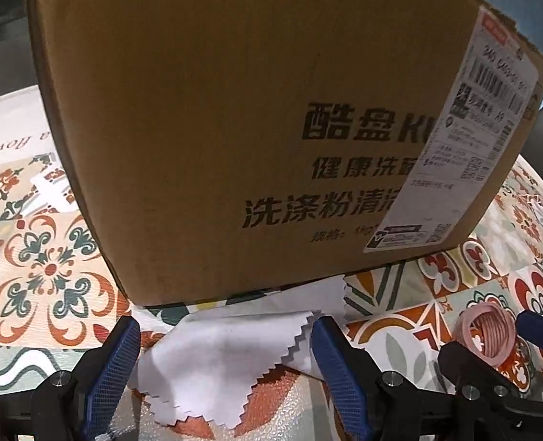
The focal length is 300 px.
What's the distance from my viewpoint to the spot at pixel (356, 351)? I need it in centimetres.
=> It's roughly 8.9 centimetres from the lens.
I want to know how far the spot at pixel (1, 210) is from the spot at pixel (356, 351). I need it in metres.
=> Just about 0.256 metres.
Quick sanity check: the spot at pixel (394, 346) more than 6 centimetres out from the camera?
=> yes
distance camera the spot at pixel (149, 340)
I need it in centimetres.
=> 12.0 centimetres or so.
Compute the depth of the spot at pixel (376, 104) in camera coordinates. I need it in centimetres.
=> Close to 8.3 centimetres.
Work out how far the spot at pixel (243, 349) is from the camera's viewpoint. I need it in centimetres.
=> Roughly 10.5 centimetres.
